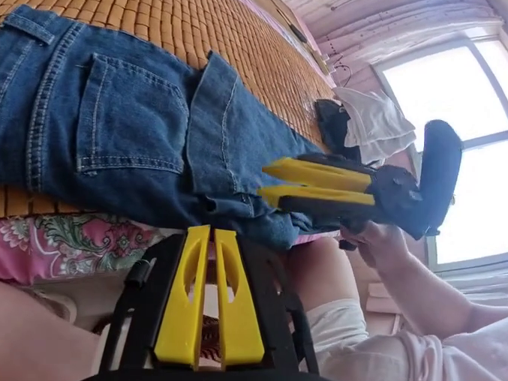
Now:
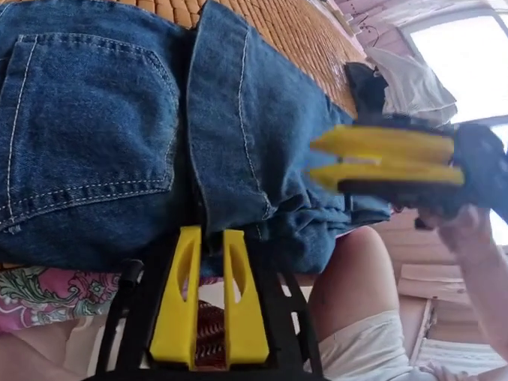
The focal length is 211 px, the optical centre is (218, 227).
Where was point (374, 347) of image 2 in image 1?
[338, 324]
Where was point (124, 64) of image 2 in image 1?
[160, 93]
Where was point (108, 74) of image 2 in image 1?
[150, 97]
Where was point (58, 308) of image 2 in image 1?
[87, 258]
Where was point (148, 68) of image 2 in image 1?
[174, 98]
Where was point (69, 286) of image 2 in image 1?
[104, 236]
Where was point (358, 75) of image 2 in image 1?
[326, 110]
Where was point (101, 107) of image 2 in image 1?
[148, 117]
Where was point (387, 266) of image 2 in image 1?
[346, 267]
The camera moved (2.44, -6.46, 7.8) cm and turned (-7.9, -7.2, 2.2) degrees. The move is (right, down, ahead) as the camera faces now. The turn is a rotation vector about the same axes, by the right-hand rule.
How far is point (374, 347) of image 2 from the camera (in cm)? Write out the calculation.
In image 1: (338, 324)
Lens distortion: too large to triangulate
Depth by eye ≈ 25.0 cm
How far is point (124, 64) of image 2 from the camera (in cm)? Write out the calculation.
In image 1: (160, 93)
Lens distortion: too large to triangulate
Depth by eye ≈ 13.0 cm
